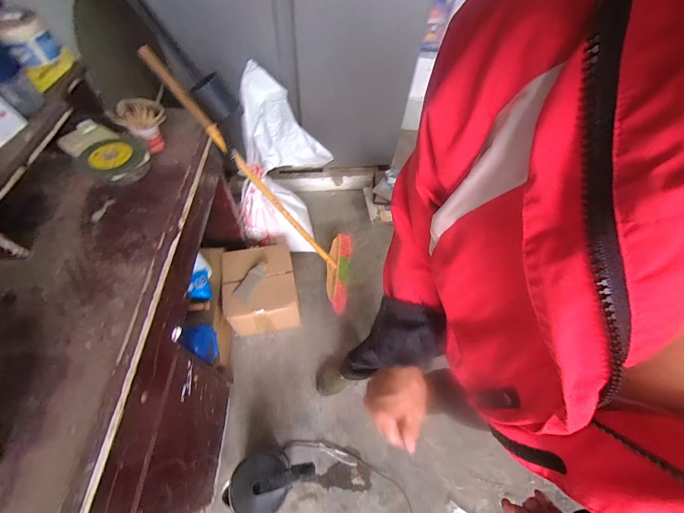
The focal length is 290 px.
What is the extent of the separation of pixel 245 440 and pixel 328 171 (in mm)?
1268

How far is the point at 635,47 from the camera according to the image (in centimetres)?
9.8

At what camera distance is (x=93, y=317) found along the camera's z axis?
440 mm

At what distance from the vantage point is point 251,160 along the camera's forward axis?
1008mm

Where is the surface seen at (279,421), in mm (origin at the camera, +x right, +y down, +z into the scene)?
(-220, 581, 1013)

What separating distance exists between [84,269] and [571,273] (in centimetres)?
63.1

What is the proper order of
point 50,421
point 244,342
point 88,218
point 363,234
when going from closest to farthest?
1. point 50,421
2. point 88,218
3. point 244,342
4. point 363,234

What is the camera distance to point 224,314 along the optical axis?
952mm

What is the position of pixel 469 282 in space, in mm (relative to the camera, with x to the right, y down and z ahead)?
(96, 19, 217)

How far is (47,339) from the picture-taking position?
42.1 cm

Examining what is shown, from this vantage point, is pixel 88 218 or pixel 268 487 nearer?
pixel 88 218

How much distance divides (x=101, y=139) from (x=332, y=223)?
41.54 inches

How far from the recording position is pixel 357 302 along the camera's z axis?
1.285m

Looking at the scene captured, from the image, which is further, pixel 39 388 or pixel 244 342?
pixel 244 342

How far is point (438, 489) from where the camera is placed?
0.935m

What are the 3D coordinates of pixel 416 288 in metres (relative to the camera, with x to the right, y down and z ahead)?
(0.093, 0.041, 0.362)

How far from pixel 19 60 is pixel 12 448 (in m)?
0.632

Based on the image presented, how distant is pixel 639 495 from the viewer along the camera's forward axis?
0.439 feet

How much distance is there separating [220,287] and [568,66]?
105.4 centimetres

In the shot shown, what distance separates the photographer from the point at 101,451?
359mm

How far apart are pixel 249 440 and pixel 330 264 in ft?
2.239

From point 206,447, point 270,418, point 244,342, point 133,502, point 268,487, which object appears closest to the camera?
point 133,502

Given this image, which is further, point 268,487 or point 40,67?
point 268,487
